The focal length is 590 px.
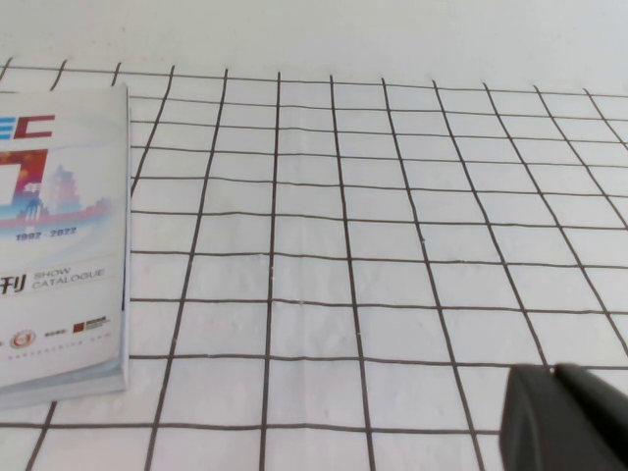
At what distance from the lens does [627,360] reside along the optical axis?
0.327 m

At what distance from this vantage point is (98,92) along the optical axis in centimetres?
49.9

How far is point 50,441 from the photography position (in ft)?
0.886

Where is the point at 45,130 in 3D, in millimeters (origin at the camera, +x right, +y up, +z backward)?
(-198, 91, -447)

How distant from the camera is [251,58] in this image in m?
0.576

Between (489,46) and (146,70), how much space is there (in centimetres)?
32.8

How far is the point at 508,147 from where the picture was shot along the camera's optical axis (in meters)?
0.498

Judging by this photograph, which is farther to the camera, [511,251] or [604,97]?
[604,97]

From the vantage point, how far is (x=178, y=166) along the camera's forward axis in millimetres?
448

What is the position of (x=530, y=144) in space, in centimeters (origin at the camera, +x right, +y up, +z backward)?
(18.8, 9.1, -50.4)

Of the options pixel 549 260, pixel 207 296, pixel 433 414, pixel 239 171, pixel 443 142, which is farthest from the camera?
pixel 443 142

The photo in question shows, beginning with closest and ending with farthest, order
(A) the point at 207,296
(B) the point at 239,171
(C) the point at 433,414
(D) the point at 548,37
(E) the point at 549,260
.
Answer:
(C) the point at 433,414, (A) the point at 207,296, (E) the point at 549,260, (B) the point at 239,171, (D) the point at 548,37

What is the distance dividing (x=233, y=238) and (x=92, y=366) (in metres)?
0.133

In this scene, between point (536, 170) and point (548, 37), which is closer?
point (536, 170)

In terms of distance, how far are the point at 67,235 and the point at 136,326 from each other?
0.077 m

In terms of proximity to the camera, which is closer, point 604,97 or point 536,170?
point 536,170

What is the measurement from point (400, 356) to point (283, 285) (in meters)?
0.084

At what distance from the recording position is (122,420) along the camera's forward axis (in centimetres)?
28.0

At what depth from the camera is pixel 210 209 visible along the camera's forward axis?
0.409 m

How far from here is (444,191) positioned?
1.451 feet

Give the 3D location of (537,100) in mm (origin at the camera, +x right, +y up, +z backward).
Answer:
(217, 144, -566)

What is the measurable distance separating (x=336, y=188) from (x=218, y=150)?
10.3 centimetres

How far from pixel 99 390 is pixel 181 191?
0.573 ft
